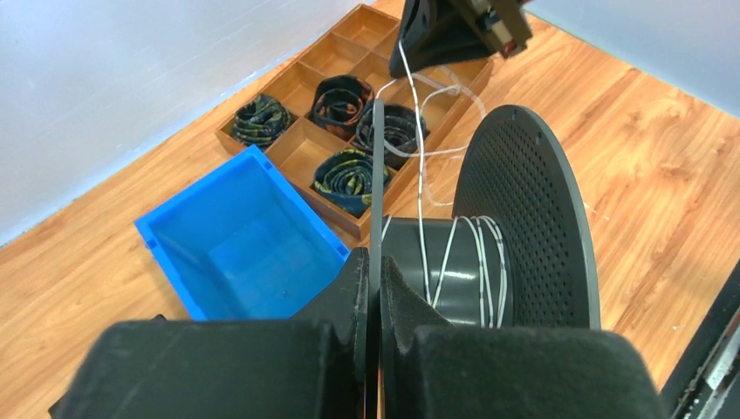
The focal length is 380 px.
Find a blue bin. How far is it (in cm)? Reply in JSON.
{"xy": [250, 255], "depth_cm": 48.9}
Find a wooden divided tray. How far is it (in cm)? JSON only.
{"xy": [352, 50], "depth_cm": 62.2}
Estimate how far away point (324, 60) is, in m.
0.64
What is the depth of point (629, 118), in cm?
57.8
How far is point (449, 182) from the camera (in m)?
0.53
